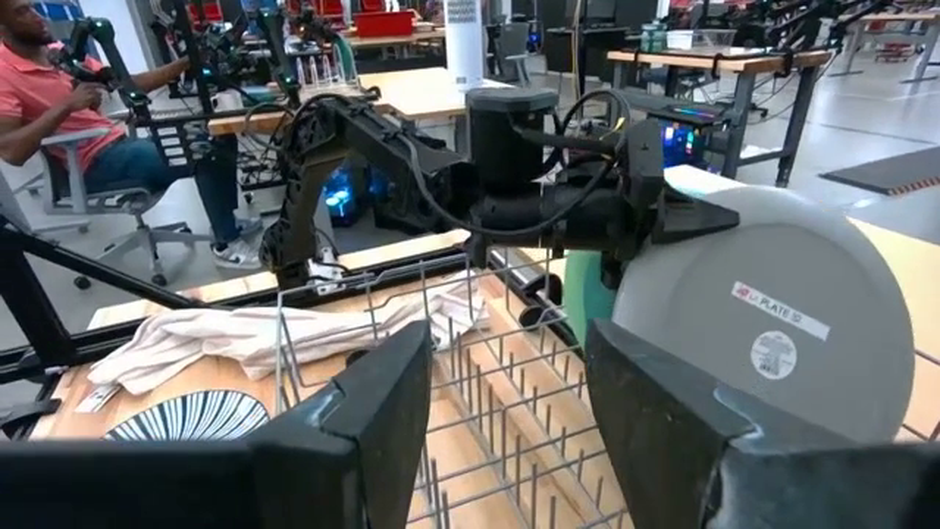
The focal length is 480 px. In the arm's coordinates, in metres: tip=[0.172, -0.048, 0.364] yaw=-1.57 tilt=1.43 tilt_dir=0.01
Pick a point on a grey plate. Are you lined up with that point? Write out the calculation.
Grey plate: at (795, 318)
Spot straight below the gripper: below the image
Error right in the image ≈ 0.242 m
Error up in the image ≈ 0.233 m
Image right, in the arm's axes = (cos(yaw), sin(yaw)) = (cos(-1.57), sin(-1.57)) = (0.001, -1.000)
Image up, in the arm's axes = (-sin(yaw), cos(yaw)) = (1.000, 0.001)
Move = error right * image right + error up * image up = 0.242 * (0.001, -1.000) + 0.233 * (1.000, 0.001) = (0.233, -0.242) m
Goal = tip + move = (0.172, -0.048) + (0.233, -0.242) = (0.405, -0.290) m
Distance to move = sqrt(0.233^2 + (-0.242)^2) = 0.336 m
Lined up (within 0.02 m)? 0.336 >= 0.02, so no
